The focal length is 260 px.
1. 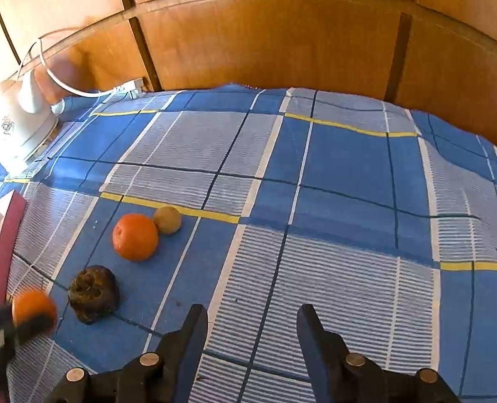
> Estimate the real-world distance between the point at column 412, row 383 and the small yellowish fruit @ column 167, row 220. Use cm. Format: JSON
{"result_cm": 19.6}
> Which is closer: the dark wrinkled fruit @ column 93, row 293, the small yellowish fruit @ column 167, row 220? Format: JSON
{"result": "dark wrinkled fruit"}
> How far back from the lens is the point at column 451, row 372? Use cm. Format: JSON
{"result_cm": 11.0}
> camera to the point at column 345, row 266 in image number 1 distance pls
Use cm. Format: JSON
{"result_cm": 17.8}
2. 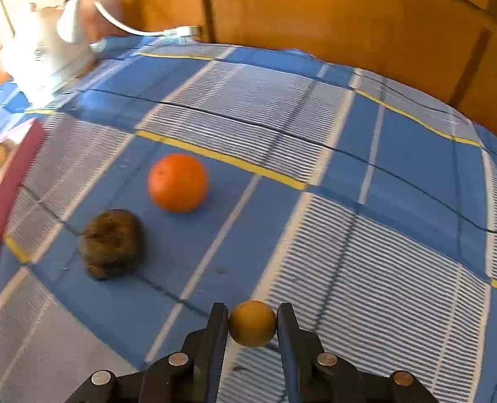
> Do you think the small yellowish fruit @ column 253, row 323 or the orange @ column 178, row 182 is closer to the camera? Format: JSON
{"result": "small yellowish fruit"}
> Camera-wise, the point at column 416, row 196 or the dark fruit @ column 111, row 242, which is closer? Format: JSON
{"result": "dark fruit @ column 111, row 242"}
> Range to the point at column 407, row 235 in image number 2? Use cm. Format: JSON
{"result_cm": 15.6}
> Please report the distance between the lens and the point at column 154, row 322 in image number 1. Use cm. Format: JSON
{"result_cm": 16.5}
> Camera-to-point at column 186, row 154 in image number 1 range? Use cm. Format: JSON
{"result_cm": 27.2}
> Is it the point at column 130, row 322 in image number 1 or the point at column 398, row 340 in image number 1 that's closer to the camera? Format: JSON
{"result": "point at column 398, row 340 in image number 1"}
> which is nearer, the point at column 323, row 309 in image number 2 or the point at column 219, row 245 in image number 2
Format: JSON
{"result": "point at column 323, row 309 in image number 2"}
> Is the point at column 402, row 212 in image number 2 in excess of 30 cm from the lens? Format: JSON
{"result": false}
